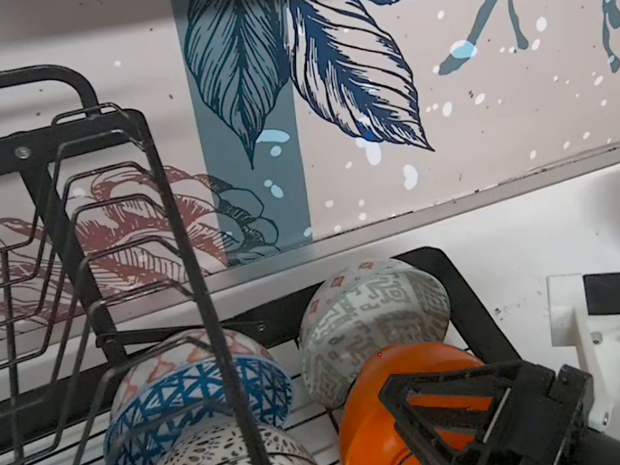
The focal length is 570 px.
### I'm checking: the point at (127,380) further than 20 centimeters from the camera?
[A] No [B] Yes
B

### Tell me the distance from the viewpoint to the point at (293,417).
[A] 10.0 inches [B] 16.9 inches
B

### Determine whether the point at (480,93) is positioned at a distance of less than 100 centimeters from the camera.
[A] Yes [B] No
A

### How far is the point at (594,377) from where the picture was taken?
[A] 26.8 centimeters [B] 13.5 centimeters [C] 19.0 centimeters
A

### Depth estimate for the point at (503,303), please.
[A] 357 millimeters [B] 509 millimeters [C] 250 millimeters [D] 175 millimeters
B

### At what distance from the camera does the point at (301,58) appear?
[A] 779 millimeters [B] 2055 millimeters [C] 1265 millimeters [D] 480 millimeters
D

